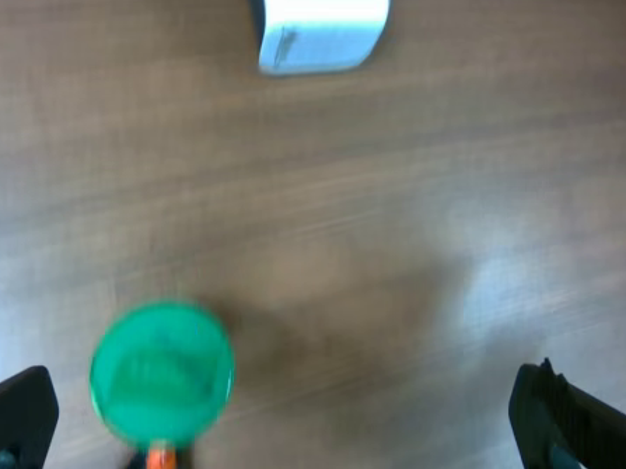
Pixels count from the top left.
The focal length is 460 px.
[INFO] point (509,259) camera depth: 15 inches
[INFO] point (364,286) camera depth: 13 inches
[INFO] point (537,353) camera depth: 15 inches
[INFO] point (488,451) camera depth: 14 inches
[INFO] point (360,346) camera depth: 13 inches
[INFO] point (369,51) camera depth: 13 inches
